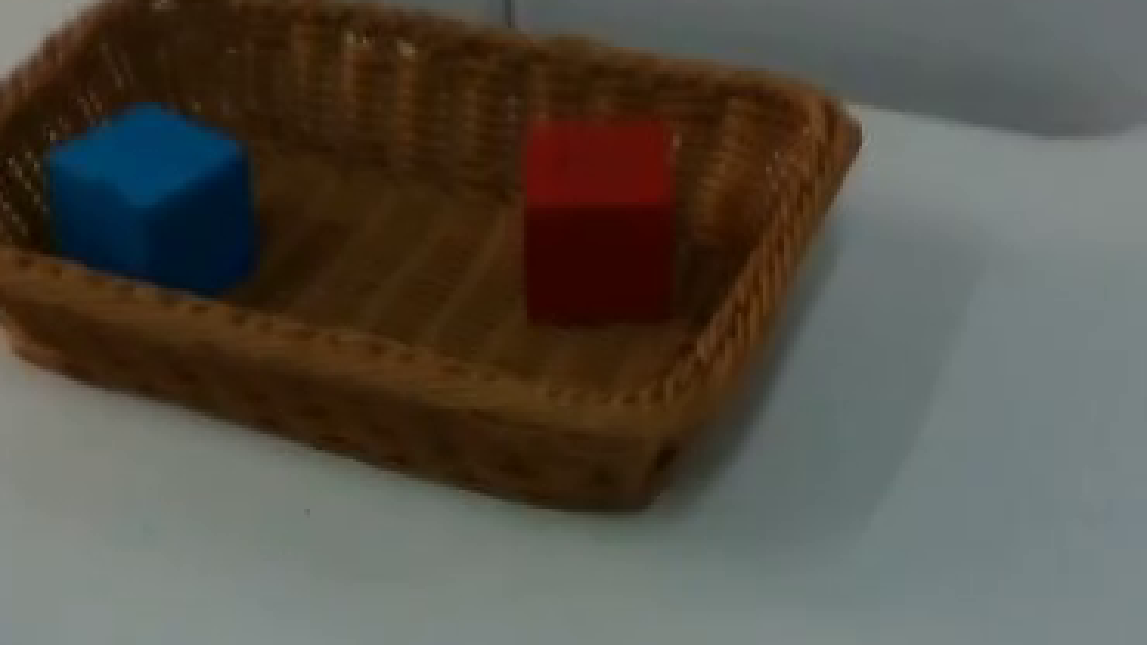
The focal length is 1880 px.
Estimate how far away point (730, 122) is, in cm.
65.8
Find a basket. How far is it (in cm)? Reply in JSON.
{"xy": [351, 119], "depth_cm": 71.5}
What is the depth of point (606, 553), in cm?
58.1
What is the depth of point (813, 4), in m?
0.772
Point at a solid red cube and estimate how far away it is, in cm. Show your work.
Location: (599, 252)
Opposite edges: (599, 122), (599, 320)
Size in the image = 320 - 122 = 198 px
True size ≈ 6.6 cm
Distance = focal length · true size / size in the image = 1880 · 6.6 / 198 = 62.7 cm
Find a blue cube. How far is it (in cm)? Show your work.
Location: (153, 190)
Opposite edges: (51, 200), (252, 200)
Size in the image = 252 - 51 = 201 px
True size ≈ 6.8 cm
Distance = focal length · true size / size in the image = 1880 · 6.8 / 201 = 63.6 cm
